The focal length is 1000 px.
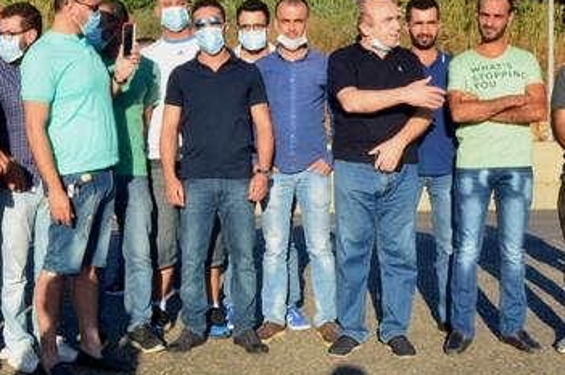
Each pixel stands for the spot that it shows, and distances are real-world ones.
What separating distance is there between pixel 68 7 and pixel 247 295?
2124 millimetres

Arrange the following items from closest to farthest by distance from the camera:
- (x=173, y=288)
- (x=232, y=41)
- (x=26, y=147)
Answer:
(x=26, y=147)
(x=173, y=288)
(x=232, y=41)

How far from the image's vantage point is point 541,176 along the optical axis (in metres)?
16.8

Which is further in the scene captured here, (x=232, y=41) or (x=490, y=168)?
(x=232, y=41)

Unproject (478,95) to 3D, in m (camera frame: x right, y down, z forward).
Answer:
(1.19, -0.57, 6.37)

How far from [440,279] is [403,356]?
786 millimetres

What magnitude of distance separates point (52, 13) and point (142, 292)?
188cm

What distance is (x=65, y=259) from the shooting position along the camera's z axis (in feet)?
17.9

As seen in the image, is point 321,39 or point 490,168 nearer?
point 490,168

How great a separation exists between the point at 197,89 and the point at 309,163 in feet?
2.87

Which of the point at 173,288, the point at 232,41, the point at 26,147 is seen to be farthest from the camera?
the point at 232,41

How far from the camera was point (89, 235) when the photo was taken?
5569mm

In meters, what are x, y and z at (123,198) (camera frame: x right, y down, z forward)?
(-1.01, 0.07, 6.30)

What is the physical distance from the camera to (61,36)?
17.6ft

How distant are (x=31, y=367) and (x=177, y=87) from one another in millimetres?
1921

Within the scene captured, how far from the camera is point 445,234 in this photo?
6.75 meters

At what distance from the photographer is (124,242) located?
20.9ft

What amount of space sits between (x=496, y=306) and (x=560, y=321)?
0.52 metres

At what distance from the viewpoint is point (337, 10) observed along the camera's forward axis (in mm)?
26352

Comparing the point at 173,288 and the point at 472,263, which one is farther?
the point at 173,288

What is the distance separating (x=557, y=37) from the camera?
90.9 ft

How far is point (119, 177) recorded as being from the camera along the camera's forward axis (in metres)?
6.24

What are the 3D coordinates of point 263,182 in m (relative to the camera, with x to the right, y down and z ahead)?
(-0.12, -0.03, 6.28)
